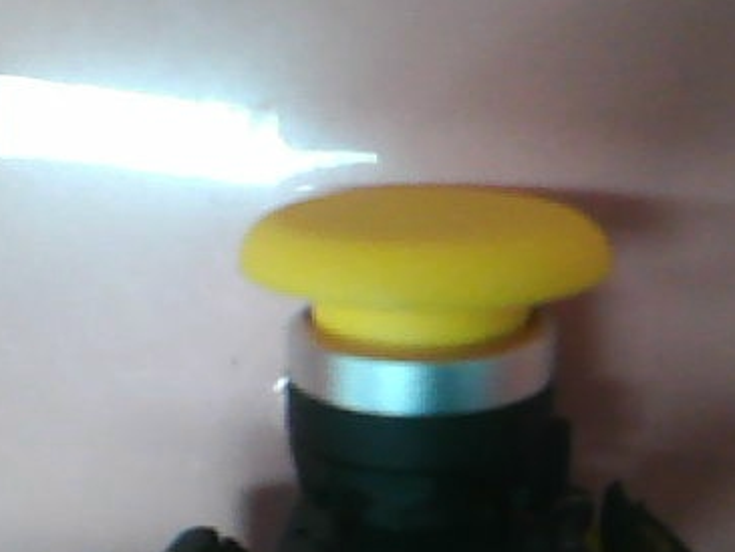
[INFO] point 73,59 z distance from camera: 12.7cm.
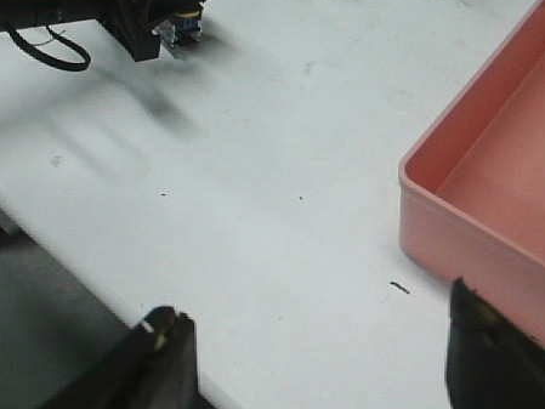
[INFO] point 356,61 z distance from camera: 52.7cm.
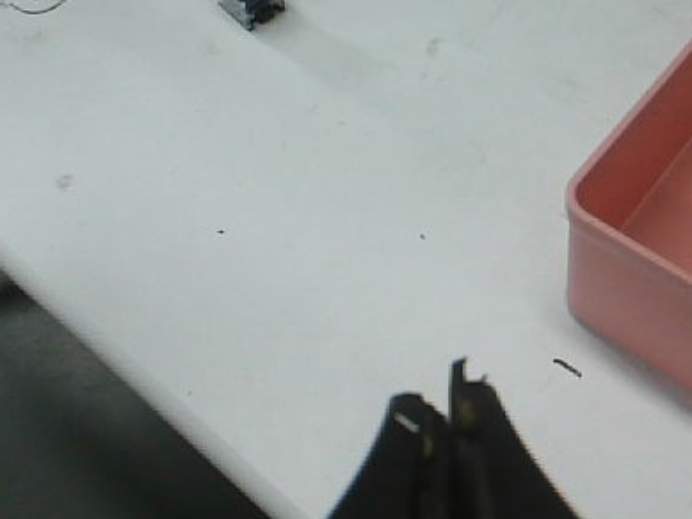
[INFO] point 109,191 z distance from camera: 48.9cm.
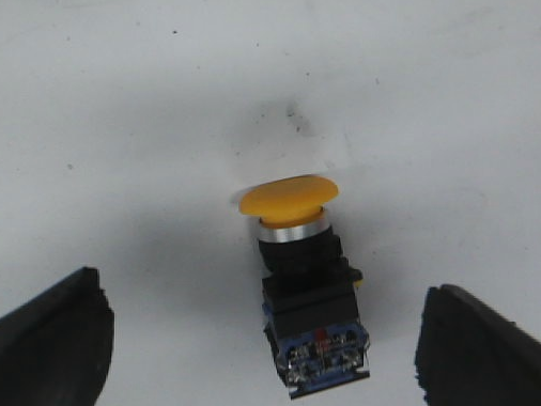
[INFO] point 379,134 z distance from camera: 22.2cm.
